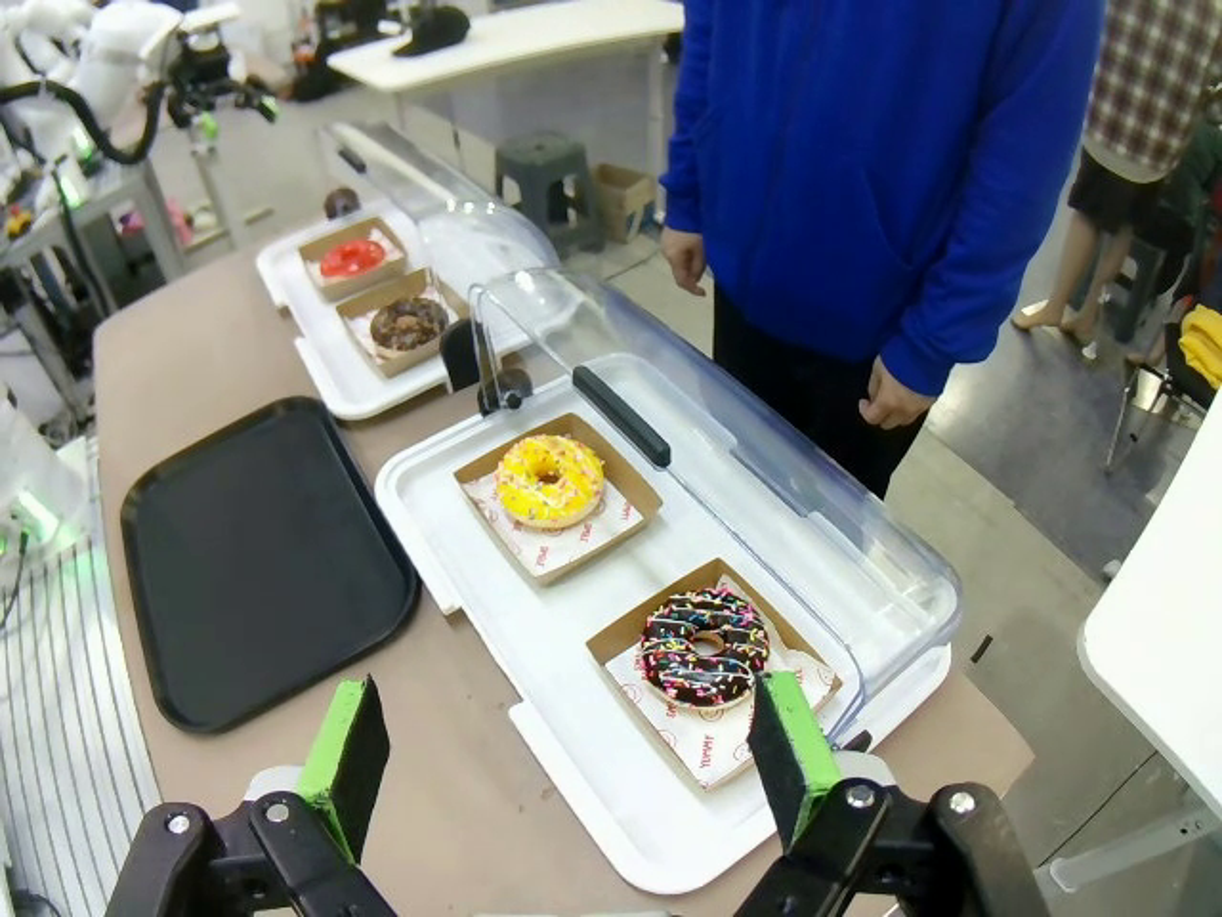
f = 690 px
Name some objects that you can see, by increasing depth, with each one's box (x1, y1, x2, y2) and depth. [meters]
1. clear plastic cover: [474, 269, 960, 703], 0.381 m
2. white tray: [376, 378, 861, 894], 0.418 m
3. chocolate sprinkle donut: [640, 588, 769, 707], 0.475 m
4. white table: [1048, 411, 1222, 892], 0.483 m
5. cardboard food tray: [586, 558, 842, 791], 0.503 m
6. black tray: [120, 397, 420, 732], 0.585 m
7. yellow donut: [496, 436, 605, 529], 0.602 m
8. clear plastic cover: [323, 124, 559, 294], 0.607 m
9. white tray: [256, 203, 449, 420], 0.737 m
10. brown chocolate donut: [370, 296, 449, 353], 0.766 m
11. cardboard food tray: [336, 269, 468, 378], 0.839 m
12. red donut: [321, 239, 386, 279], 0.852 m
13. cardboard box: [298, 218, 411, 302], 0.916 m
14. white table: [328, 0, 684, 174], 1.883 m
15. gray plastic stool: [1071, 237, 1167, 344], 1.943 m
16. gray plastic stool: [495, 132, 603, 258], 2.473 m
17. cardboard box: [594, 164, 657, 243], 2.662 m

